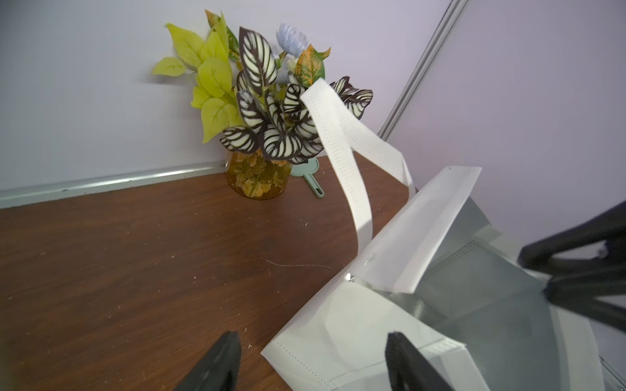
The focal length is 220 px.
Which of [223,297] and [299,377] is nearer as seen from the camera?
[299,377]

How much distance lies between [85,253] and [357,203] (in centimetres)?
41.9

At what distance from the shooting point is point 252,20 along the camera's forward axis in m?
0.365

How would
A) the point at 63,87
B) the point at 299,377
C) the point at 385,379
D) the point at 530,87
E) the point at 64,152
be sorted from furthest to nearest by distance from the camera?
1. the point at 530,87
2. the point at 64,152
3. the point at 63,87
4. the point at 299,377
5. the point at 385,379

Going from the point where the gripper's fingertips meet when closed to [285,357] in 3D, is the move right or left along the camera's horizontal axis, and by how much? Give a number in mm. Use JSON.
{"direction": "left", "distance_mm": 33}

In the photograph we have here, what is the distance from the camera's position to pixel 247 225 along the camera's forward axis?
44.8 centimetres

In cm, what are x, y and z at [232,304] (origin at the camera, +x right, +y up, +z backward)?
(-13.0, -13.8, -35.3)

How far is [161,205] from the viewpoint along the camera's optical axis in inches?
16.44

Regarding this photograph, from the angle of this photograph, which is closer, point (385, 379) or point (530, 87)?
point (385, 379)

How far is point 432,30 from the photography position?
614 millimetres

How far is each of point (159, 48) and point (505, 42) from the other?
0.734 m

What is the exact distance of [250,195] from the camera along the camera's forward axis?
0.484 m

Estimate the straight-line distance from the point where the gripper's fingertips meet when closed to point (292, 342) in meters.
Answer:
0.154

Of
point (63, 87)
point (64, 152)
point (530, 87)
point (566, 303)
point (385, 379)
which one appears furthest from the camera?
point (530, 87)

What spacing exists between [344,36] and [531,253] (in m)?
0.516

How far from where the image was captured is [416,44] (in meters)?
0.616

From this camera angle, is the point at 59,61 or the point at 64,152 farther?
the point at 64,152

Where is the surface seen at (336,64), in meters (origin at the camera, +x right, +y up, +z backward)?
(0.054, 0.329, -0.519)

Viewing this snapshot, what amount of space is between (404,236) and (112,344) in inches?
14.78

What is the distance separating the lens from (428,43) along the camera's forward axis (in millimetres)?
639

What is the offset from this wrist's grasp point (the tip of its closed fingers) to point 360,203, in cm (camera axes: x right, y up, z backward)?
(3.8, 5.7, -8.2)

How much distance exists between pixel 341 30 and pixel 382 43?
14.7 cm

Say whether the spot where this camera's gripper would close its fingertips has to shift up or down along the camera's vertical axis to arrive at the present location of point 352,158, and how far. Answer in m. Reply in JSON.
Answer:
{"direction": "up", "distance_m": 0.091}

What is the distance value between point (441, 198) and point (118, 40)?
45.0cm

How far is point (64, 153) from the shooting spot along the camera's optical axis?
0.359 m

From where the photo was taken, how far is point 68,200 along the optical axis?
371mm

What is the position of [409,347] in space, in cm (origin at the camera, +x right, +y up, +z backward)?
(3.6, -4.7, -8.2)
